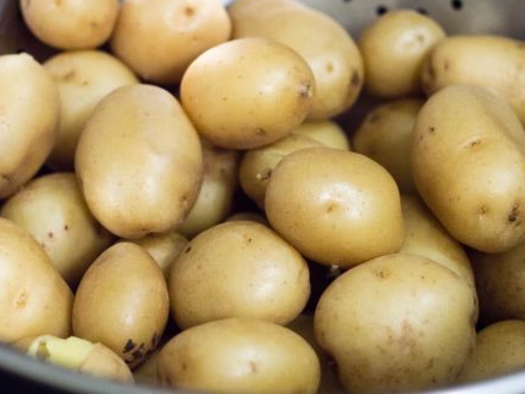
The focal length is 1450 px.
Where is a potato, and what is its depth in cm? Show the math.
Position in the image: (476, 167)
Opposite edges: (445, 88), (508, 249)
Size in the image = sqrt((508 - 445)^2 + (249 - 88)^2) = 173 px
Physical size: about 5.6 cm
Distance = focal length * physical size / size in the image = 1450 * 5.6 / 173 = 46.9 cm
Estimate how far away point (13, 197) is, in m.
0.49
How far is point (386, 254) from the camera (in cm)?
46.2
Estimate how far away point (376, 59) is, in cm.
54.3
